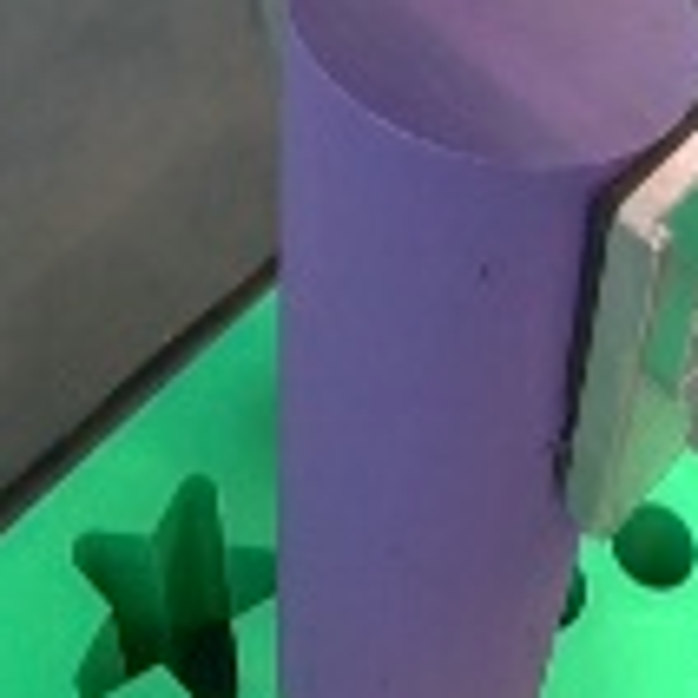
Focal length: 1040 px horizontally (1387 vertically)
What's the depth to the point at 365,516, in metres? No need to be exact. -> 0.15 m
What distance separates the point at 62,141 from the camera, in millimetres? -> 351 mm
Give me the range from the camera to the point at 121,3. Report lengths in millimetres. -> 367 mm
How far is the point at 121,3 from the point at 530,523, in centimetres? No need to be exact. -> 26 cm
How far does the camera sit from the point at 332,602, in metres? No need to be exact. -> 0.17 m
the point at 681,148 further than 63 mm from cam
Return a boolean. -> true
